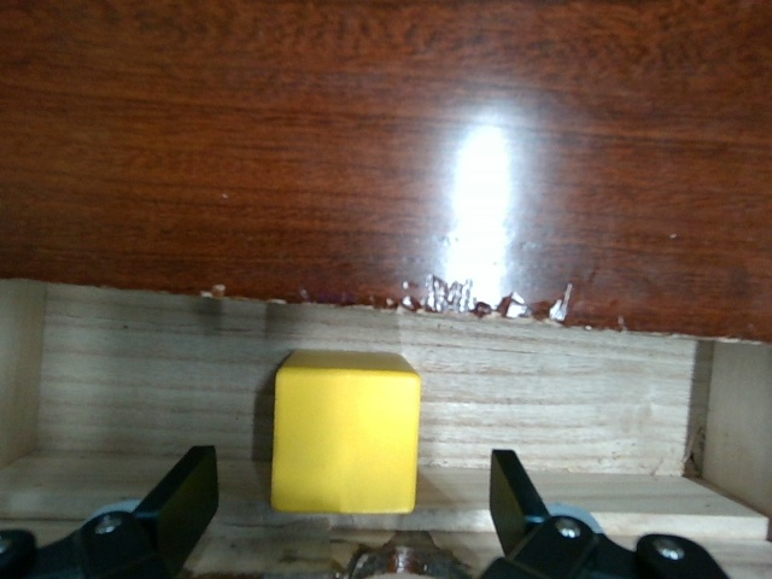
Question: How long is a straight line from the fingertips to the block? (in cm)
Answer: 2.2 cm

